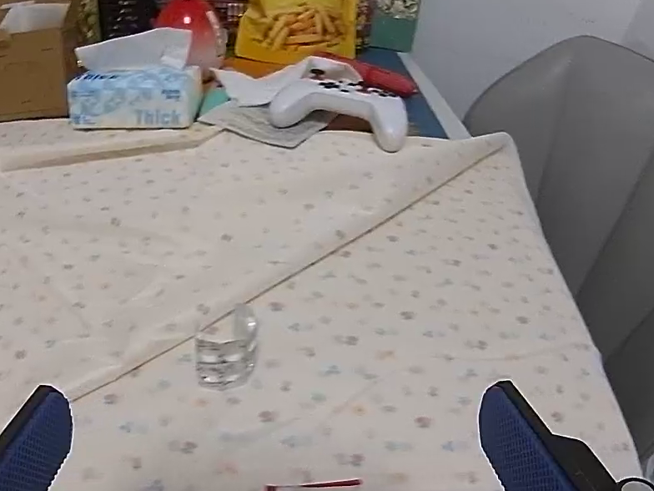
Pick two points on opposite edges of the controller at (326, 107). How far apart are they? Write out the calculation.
True size ≈ 14.9 cm
Edges: (275, 96), (407, 125)
Apparent size = √((407 − 275)² + (125 − 96)²) = 135 px
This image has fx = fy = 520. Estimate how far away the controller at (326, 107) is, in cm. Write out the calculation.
Depth = focal length × true size / apparent size = 520 × 14.9 / 135 = 57.4 cm
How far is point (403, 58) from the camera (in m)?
0.857
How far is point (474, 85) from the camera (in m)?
0.989
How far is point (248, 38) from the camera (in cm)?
76.1
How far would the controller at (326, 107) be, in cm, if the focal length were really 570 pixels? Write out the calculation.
Depth = focal length × true size / apparent size = 570 × 14.9 / 135 = 62.9 cm
